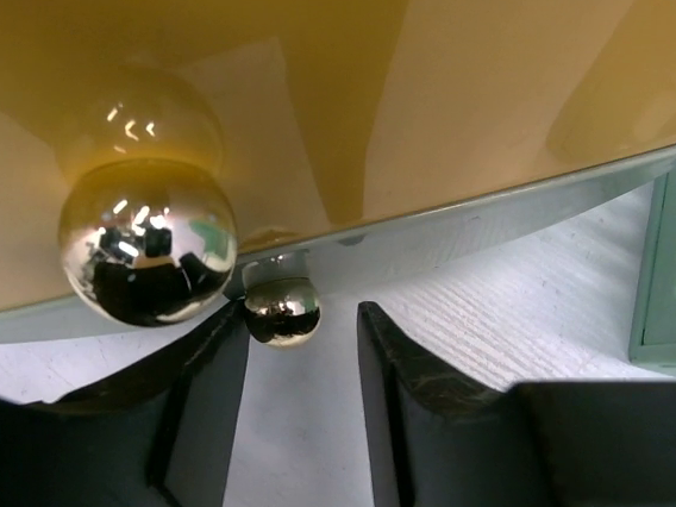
Query: Can you tell how far the spot at (x=76, y=177) is from the camera? I need it in centimeters.
Result: 7.5
Query: Can you tell how far the spot at (x=181, y=381) is from the camera? I need it in centimeters.
Result: 8.4
Query: Can you tell how far the spot at (x=193, y=183) is from the camera? I need it in centimeters.
Result: 7.5
Query: Can you tell how far the spot at (x=546, y=301) is from the camera? I need it in centimeters.
Result: 18.4
Query: Can you tell how far the spot at (x=529, y=210) is from the camera? I need it in centimeters.
Result: 11.9
Query: Can you tell how far the spot at (x=619, y=338) is from the camera? I need it in centimeters.
Result: 17.9
Query: Estimate the distance between the camera and the spot at (x=76, y=180). I need it in centimeters.
Result: 7.6
